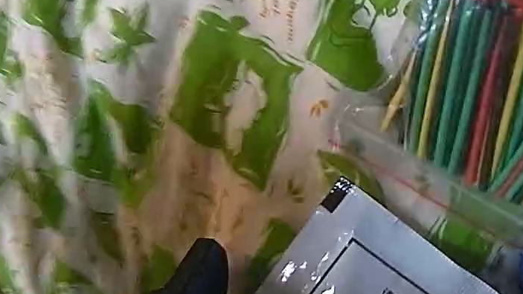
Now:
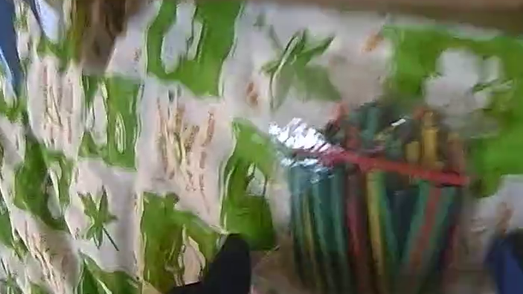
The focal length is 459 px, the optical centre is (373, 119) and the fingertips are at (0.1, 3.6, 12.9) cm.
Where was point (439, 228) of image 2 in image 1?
out of view
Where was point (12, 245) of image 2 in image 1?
[3, 70]
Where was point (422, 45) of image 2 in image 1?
out of view
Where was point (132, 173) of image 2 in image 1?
out of view
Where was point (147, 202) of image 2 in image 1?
[203, 24]
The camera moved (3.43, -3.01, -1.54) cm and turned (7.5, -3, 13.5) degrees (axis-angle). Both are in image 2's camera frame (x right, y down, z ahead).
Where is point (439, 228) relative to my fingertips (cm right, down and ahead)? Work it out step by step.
Same point in image 1: out of view, so can't triangulate
Estimated depth: about 11.3 cm
Right of the camera = (x - centre x) * depth / focal length = (439 - 373) * 11.3 / 459 = 1.6 cm
Down from the camera = (y - centre y) * depth / focal length = (228 - 119) * 11.3 / 459 = 2.7 cm
Offset = (right, down, depth) - fingertips = (1.6, 2.7, 11.3) - (0.1, 3.6, 12.9) = (1.5, -0.9, -1.6) cm
Would closing now pinch that exact spot? maybe
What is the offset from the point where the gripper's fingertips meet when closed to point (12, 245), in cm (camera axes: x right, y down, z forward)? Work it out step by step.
Same point in image 1: (3, 70)
Lens distortion: too large to triangulate
Estimated depth: about 18.3 cm
Right of the camera: about -19.5 cm
Down from the camera: about 6.8 cm
Offset = (right, down, depth) - fingertips = (-19.5, 6.8, 18.3) - (0.1, 3.6, 12.9) = (-19.6, 3.2, 5.4) cm
Would closing now pinch that exact spot? no
